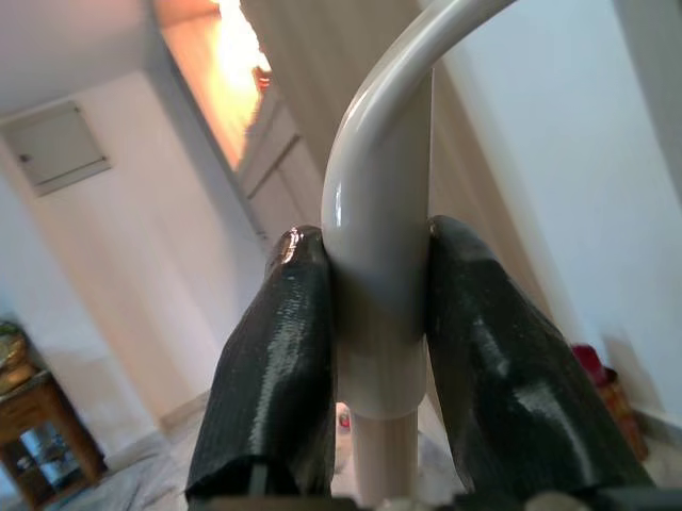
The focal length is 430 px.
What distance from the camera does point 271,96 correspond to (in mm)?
1066

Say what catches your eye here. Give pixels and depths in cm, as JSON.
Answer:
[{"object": "dustpan handle", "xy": [384, 214], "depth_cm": 7.5}]

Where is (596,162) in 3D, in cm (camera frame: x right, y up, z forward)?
(50.9, 17.1, 85.5)

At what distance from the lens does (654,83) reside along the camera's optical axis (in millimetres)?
736

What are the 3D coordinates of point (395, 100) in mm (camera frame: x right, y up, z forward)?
(9, 23, 67)

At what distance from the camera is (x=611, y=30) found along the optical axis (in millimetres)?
749

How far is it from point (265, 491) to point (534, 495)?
0.050 metres

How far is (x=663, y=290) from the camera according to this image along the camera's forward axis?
846 millimetres

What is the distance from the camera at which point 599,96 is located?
2.623 ft

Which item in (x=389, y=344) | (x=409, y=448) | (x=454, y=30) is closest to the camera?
(x=454, y=30)

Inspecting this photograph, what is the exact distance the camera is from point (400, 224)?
77 millimetres

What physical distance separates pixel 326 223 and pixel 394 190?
15 millimetres

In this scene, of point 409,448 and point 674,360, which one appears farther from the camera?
point 674,360

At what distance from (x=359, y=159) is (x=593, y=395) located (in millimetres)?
70

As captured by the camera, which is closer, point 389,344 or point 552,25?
point 389,344

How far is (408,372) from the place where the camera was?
0.095 metres

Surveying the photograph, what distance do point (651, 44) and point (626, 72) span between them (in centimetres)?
5.4

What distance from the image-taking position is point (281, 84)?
97.4 centimetres
